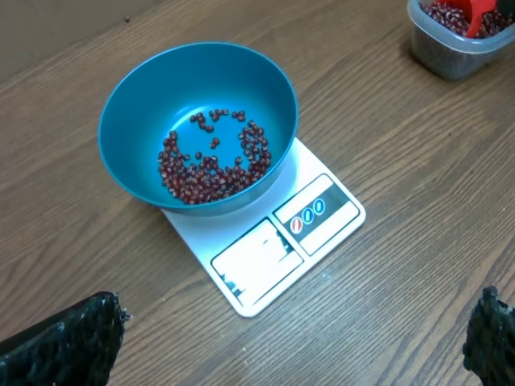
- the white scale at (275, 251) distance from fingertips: 246 mm
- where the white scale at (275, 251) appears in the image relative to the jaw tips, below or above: above
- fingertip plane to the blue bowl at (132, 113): 258 mm
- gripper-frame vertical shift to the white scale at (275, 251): 133 mm down
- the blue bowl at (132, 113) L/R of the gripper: left
